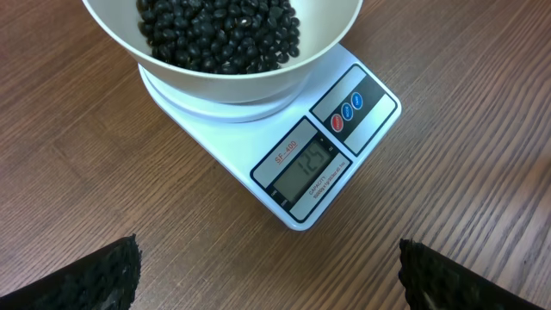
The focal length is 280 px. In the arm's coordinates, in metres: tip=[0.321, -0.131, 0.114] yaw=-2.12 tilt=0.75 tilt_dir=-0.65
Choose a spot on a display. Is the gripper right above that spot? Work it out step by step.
Display: at (308, 164)
Where the gripper would land: (259, 245)
Error right in the picture ≈ 0.037 m
Error up in the picture ≈ 0.062 m
Picture right, in the arm's axes = (cos(yaw), sin(yaw)) = (cos(-2.12), sin(-2.12)) = (-0.522, -0.853)
Picture up, in the arm's axes = (-sin(yaw), cos(yaw)) = (0.853, -0.522)
Move = error right × picture right + error up × picture up = 0.037 × (-0.522, -0.853) + 0.062 × (0.853, -0.522) = (0.034, -0.064) m
Target = tip + move = (0.321, -0.131) + (0.034, -0.064) = (0.355, -0.195) m
Distance to move = √(0.034² + (-0.064)²) = 0.072 m
Lined up (within 0.02 m)? 0.072 ≥ 0.02, so no
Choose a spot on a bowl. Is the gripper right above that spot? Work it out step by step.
Bowl: at (328, 16)
Where the gripper would land: (259, 245)
Error right in the picture ≈ 0.044 m
Error up in the picture ≈ 0.160 m
Picture right, in the arm's axes = (cos(yaw), sin(yaw)) = (cos(-2.12), sin(-2.12)) = (-0.522, -0.853)
Picture up, in the arm's axes = (-sin(yaw), cos(yaw)) = (0.853, -0.522)
Move = error right × picture right + error up × picture up = 0.044 × (-0.522, -0.853) + 0.160 × (0.853, -0.522) = (0.114, -0.121) m
Target = tip + move = (0.321, -0.131) + (0.114, -0.121) = (0.435, -0.252) m
Distance to move = √(0.114² + (-0.121)²) = 0.166 m
Lined up (within 0.02 m)? 0.166 ≥ 0.02, so no
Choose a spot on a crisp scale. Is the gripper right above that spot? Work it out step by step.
Crisp scale: at (294, 140)
Where the gripper would land: (259, 245)
Error right in the picture ≈ 0.025 m
Error up in the picture ≈ 0.080 m
Picture right, in the arm's axes = (cos(yaw), sin(yaw)) = (cos(-2.12), sin(-2.12)) = (-0.522, -0.853)
Picture up, in the arm's axes = (-sin(yaw), cos(yaw)) = (0.853, -0.522)
Move = error right × picture right + error up × picture up = 0.025 × (-0.522, -0.853) + 0.080 × (0.853, -0.522) = (0.055, -0.063) m
Target = tip + move = (0.321, -0.131) + (0.055, -0.063) = (0.376, -0.194) m
Distance to move = √(0.055² + (-0.063)²) = 0.084 m
Lined up (within 0.02 m)? 0.084 ≥ 0.02, so no
